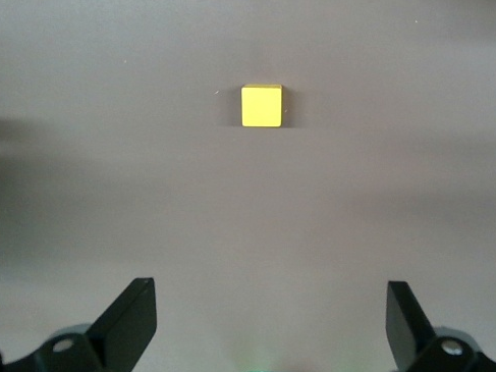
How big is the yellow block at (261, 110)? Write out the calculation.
Actual size ≈ 5.3 cm
Edges: (261, 85), (261, 126)
Apparent size = 126 - 85 = 41 px
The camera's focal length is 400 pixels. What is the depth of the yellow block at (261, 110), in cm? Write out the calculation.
Depth = focal length × actual size / apparent size = 400 × 5.3 / 41 = 51.7 cm
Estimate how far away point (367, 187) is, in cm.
57.8
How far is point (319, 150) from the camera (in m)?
0.566
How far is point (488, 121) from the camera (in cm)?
55.2
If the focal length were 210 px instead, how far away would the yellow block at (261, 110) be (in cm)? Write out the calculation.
Depth = focal length × actual size / apparent size = 210 × 5.3 / 41 = 27.1 cm
